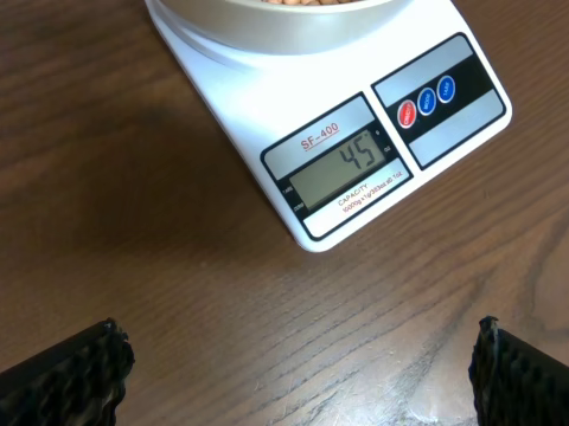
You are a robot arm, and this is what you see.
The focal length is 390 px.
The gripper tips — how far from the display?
0.127 metres.

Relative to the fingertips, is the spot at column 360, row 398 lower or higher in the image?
Lower.

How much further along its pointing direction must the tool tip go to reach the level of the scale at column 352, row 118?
0.139 metres.

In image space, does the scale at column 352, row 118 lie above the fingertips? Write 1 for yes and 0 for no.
1.

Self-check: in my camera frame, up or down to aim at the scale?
Up.

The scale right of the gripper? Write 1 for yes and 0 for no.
1

